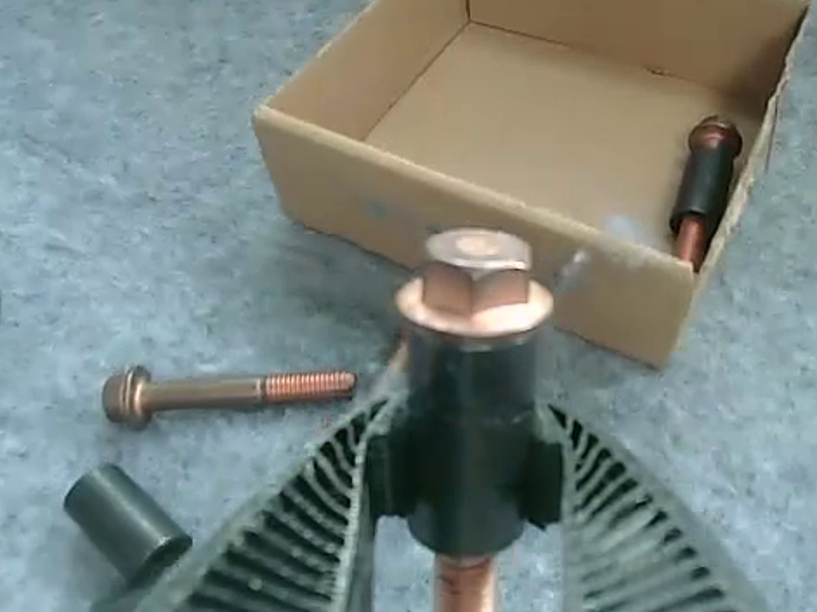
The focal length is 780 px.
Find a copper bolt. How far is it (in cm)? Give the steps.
Pixel: (134, 399)
Edges: (103, 397), (340, 397)
Span in pixels = 340 - 103 = 237 px
True span ≈ 6.9 cm
Depth = focal length * true span / span in pixels = 780 * 6.9 / 237 = 22.7 cm
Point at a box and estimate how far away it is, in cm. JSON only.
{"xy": [526, 80], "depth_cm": 34.7}
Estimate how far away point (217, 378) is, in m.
0.245
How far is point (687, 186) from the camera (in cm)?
28.4
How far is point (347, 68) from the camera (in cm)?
29.6
